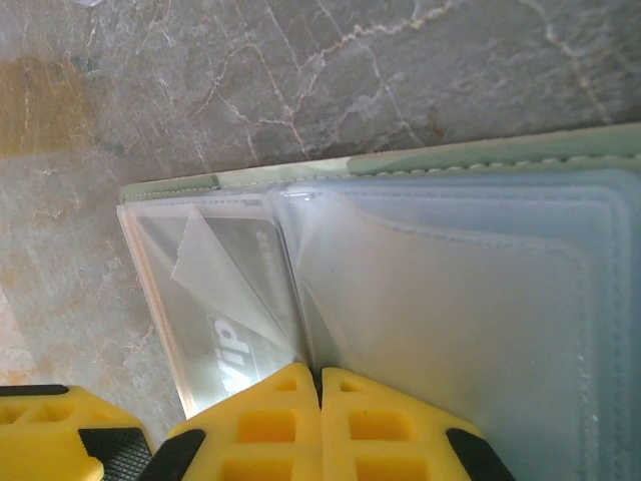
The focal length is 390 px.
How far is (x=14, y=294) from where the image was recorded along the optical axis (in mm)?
419

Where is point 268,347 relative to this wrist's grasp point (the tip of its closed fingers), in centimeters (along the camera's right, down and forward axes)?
(-1.5, -0.7, 0.7)

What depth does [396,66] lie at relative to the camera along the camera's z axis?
0.197 ft

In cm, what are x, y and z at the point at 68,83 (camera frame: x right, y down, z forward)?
(-9.5, -5.7, 14.4)

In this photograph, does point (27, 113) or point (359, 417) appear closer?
point (359, 417)

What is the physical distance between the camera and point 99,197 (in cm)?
16.0

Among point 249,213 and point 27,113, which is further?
point 27,113

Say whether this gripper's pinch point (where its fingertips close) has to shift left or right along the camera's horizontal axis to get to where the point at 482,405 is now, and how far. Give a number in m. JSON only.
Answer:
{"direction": "right", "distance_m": 0.027}

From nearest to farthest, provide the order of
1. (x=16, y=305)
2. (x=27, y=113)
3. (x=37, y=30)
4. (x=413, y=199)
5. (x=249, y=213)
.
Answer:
(x=413, y=199) < (x=249, y=213) < (x=37, y=30) < (x=27, y=113) < (x=16, y=305)

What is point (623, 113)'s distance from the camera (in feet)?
0.145

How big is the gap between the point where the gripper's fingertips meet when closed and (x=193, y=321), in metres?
0.050

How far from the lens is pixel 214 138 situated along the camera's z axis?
96 millimetres

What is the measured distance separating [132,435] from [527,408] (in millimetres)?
102

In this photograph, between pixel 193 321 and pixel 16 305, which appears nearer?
pixel 193 321

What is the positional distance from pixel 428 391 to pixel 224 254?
0.191 ft

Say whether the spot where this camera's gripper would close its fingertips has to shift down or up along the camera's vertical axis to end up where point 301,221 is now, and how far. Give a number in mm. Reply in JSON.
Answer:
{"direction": "up", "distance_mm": 38}

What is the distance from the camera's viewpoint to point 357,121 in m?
0.068

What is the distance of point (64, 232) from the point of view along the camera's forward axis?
21.3 centimetres

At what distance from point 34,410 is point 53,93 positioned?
12.0 cm

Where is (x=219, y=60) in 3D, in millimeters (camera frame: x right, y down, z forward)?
(-23, -39, 86)

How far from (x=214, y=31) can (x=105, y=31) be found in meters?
0.053

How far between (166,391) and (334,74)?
0.568ft

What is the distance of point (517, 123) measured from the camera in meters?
0.052

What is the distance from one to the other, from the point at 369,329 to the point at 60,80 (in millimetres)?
151

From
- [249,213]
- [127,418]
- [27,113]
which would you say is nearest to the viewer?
[249,213]

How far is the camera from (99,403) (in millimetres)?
117

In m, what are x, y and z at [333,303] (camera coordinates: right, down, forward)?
(0.002, 0.014, 0.084)
